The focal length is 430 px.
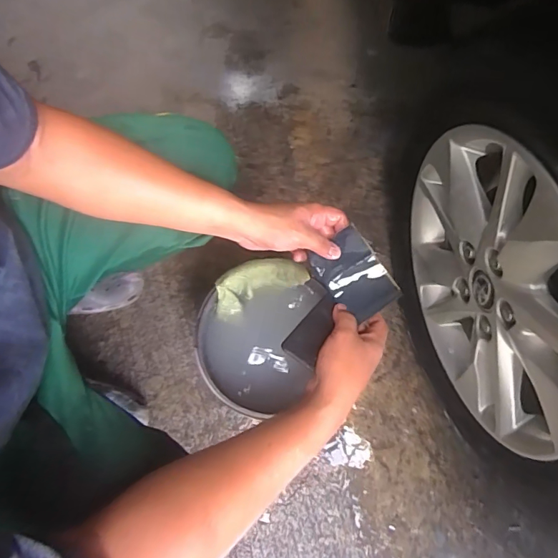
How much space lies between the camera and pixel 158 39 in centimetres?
103.8

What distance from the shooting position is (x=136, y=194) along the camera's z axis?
0.474m

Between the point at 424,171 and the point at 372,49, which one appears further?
the point at 372,49

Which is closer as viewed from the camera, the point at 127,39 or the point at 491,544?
the point at 491,544

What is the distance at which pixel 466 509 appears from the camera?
81.2cm

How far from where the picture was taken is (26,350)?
1.340 ft

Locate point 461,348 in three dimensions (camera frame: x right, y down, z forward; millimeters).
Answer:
(312, 118, 737)

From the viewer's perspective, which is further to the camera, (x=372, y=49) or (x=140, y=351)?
(x=372, y=49)

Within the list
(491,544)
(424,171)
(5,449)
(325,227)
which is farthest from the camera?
(491,544)

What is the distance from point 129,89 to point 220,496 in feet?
3.051

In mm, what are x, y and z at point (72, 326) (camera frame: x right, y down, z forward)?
(-407, 94, 852)

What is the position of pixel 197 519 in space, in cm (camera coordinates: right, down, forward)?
(-6.7, 19.7, 35.5)

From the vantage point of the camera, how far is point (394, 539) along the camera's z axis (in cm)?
80.6

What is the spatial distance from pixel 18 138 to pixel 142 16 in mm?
848

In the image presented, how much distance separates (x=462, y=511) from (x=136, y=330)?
71.1 centimetres

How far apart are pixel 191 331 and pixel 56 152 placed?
49.2cm

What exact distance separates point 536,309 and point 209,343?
447 mm

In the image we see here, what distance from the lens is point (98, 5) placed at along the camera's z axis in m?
1.055

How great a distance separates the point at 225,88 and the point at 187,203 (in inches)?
24.56

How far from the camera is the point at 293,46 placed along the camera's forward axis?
101.9 centimetres

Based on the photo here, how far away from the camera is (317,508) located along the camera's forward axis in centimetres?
80.8

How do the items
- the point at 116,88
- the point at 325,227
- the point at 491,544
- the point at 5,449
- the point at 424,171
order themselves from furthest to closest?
the point at 116,88
the point at 491,544
the point at 424,171
the point at 325,227
the point at 5,449

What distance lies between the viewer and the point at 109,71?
1005 mm
